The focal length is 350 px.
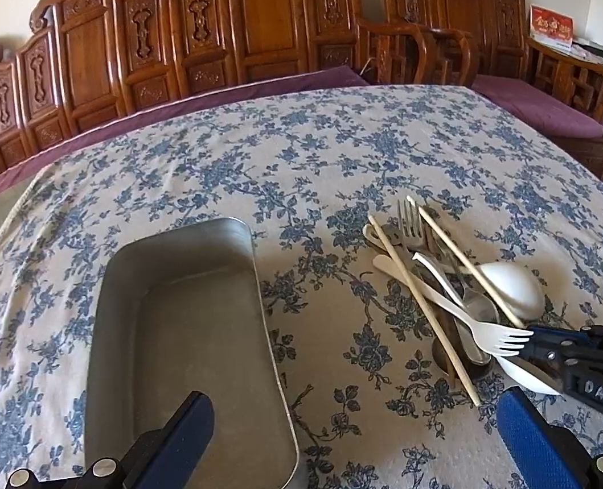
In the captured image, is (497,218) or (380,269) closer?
(380,269)

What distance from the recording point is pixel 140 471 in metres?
0.067

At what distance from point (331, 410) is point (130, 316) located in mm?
180

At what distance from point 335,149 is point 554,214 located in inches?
11.56

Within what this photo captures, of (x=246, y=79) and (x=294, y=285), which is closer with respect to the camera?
(x=294, y=285)

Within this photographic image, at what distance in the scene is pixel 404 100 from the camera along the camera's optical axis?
2.023 feet

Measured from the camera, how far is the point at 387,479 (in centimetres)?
16.4

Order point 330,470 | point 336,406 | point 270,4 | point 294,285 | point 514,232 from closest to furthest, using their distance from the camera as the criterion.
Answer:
point 330,470 → point 336,406 → point 294,285 → point 514,232 → point 270,4

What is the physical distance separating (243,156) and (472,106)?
464mm

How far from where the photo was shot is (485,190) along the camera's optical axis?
1.222 feet

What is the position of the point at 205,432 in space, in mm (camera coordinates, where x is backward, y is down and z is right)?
(-102, 61, -34)

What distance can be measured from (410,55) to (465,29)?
0.645 metres

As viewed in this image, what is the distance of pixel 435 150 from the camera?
1.481 feet

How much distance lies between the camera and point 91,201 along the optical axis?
0.448 meters

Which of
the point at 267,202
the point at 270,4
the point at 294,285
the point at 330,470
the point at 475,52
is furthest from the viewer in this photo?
the point at 270,4

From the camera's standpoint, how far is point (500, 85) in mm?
1083

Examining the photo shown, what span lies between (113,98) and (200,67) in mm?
357

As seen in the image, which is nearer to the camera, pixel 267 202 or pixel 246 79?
pixel 267 202

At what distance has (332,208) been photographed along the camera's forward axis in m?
0.359

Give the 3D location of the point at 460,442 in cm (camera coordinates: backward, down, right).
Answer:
(-17.3, 12.0, 9.6)

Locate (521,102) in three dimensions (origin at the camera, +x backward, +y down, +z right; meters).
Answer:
(-0.912, -0.498, 0.683)

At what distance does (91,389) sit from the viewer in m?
0.173

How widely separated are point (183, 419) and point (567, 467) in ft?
0.350
